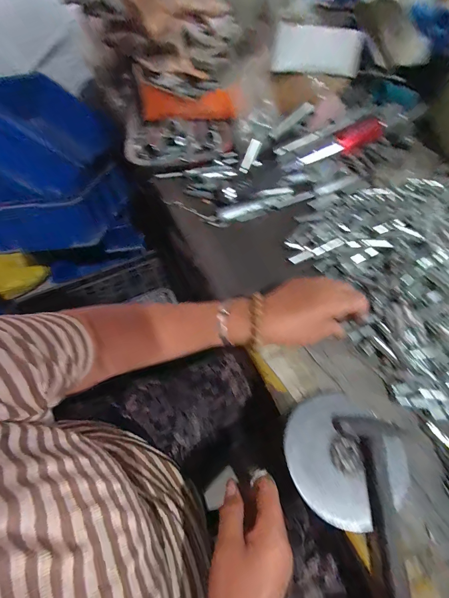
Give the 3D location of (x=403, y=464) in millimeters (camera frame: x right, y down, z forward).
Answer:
(189, 175, 302)

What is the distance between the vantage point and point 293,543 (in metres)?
0.35

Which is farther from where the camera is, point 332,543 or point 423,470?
point 332,543

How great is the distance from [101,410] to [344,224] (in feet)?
1.56

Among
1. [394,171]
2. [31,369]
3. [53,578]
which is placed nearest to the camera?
[53,578]

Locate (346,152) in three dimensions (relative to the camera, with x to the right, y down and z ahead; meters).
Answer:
(0.211, -0.253, 0.495)

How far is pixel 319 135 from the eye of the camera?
0.48m

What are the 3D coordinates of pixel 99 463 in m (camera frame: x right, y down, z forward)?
(-0.121, 0.160, 0.278)

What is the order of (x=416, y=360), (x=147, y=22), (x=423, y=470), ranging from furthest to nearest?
(x=147, y=22) > (x=416, y=360) > (x=423, y=470)

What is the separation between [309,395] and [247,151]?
1.326 feet

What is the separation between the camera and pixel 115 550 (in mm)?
236

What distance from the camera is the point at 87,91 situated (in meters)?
0.78

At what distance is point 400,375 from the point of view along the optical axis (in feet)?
1.13

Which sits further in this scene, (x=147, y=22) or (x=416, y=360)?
(x=147, y=22)

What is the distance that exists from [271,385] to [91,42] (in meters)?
0.70

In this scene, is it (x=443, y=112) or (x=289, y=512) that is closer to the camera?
(x=289, y=512)

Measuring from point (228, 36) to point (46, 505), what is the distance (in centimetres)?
67.0

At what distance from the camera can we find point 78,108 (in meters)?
0.73

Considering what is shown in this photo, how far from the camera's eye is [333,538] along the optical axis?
1.136 feet

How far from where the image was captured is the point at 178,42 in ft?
1.33

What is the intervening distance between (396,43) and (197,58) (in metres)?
0.38

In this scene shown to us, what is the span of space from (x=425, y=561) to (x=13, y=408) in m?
0.40

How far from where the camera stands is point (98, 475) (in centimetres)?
26.4
